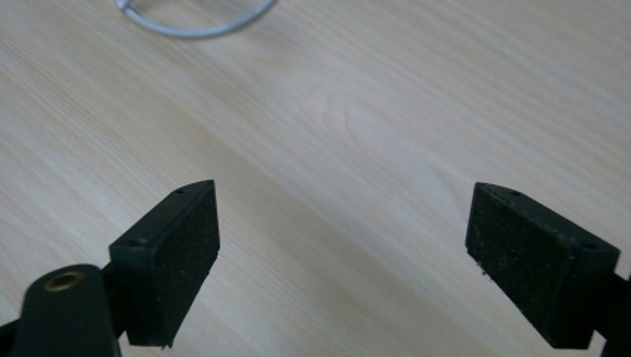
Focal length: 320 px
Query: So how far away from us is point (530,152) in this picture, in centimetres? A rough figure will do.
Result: Along the camera's viewing axis, point (530,152) is 21 cm out.
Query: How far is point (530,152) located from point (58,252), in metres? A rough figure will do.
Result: A string stretched from point (530,152) to point (58,252) would measure 0.30 m.
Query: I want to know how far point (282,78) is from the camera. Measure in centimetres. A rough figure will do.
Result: In this image, the depth of point (282,78) is roughly 22 cm.
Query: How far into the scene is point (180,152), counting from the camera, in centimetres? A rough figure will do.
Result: The estimated depth of point (180,152) from the camera is 21 cm.
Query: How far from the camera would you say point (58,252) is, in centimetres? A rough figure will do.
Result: Point (58,252) lies at roughly 19 cm from the camera.
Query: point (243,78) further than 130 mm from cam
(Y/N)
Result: Y
